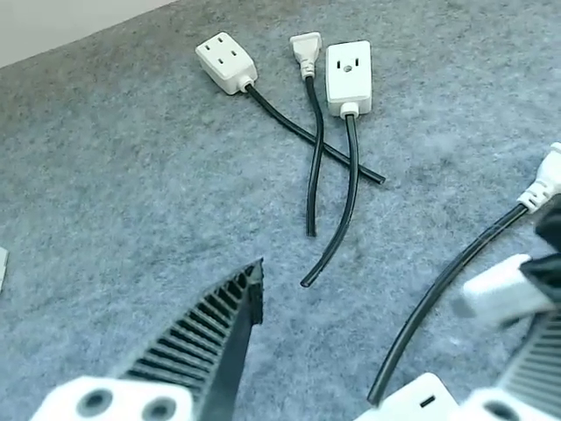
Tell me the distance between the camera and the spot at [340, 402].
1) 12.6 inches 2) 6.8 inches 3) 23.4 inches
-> 2)
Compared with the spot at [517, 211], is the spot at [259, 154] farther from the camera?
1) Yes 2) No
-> 1)
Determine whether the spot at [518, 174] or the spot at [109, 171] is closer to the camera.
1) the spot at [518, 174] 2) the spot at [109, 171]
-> 1)
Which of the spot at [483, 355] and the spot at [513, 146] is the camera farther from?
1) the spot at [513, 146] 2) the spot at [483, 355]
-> 1)
